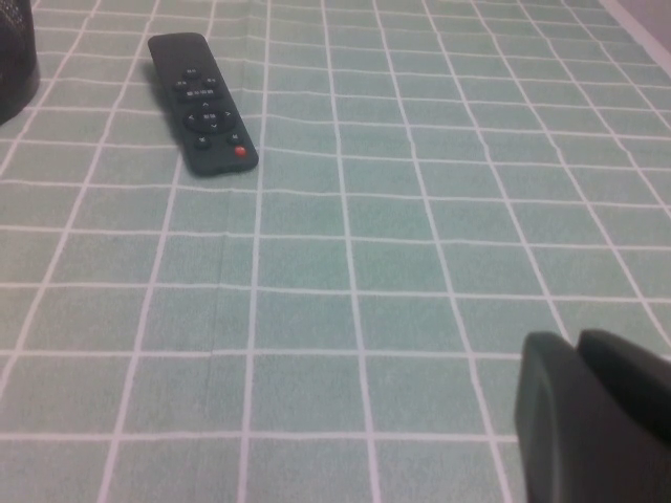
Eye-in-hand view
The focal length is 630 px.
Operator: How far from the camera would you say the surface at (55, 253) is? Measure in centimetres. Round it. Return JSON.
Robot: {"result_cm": 33}
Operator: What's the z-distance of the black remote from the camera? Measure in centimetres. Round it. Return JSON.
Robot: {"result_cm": 42}
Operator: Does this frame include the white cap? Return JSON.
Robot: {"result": false}
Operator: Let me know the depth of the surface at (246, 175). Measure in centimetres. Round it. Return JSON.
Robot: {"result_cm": 39}
